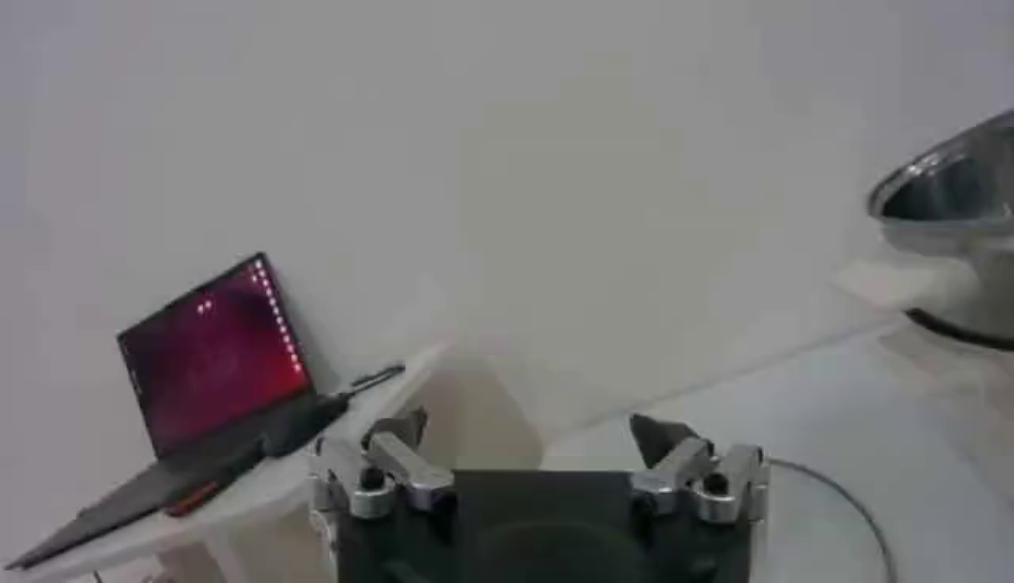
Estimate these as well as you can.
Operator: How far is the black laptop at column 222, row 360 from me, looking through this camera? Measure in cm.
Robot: 88.3
